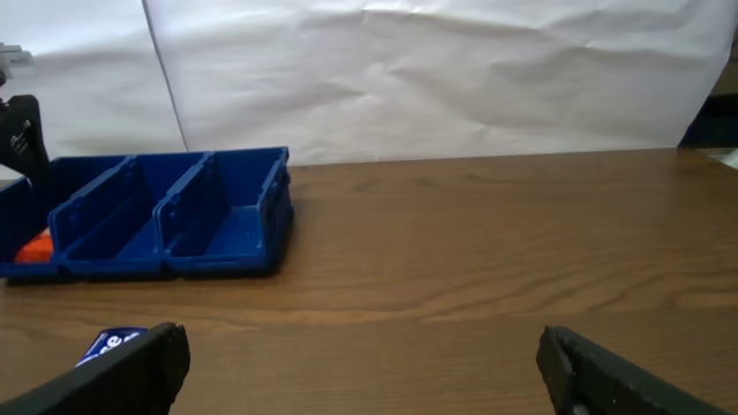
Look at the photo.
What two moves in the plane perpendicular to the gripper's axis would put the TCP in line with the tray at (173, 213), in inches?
Left 7.5 in / down 3.9 in.
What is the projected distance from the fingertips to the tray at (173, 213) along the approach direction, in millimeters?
About 240 mm.
